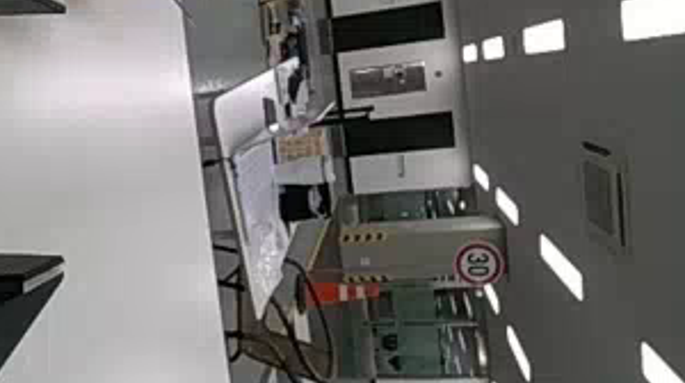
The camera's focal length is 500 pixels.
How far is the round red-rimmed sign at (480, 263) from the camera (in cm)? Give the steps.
True size ~ 44.6 cm
Edges: (455, 263), (503, 263)
Apparent size = 503 - 455 = 48 px
Depth = focal length * true size / apparent size = 500 * 44.6 / 48 = 464.6 cm
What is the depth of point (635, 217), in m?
3.457
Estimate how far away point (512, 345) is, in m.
7.617
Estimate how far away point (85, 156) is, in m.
0.499
